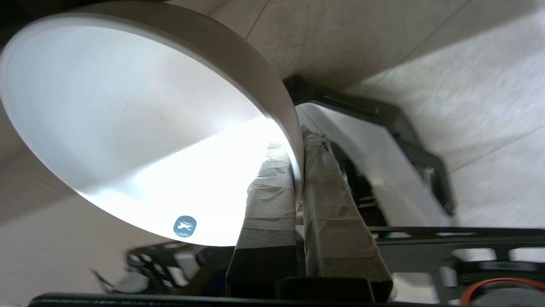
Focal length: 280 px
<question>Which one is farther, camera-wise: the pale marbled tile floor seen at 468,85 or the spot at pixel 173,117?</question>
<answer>The pale marbled tile floor seen at 468,85</answer>
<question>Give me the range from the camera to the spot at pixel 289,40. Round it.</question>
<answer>28in</answer>
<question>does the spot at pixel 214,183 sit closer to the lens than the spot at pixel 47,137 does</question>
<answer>No</answer>
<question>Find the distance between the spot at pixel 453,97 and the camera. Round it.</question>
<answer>26in</answer>
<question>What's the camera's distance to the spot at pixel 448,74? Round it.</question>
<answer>25in</answer>
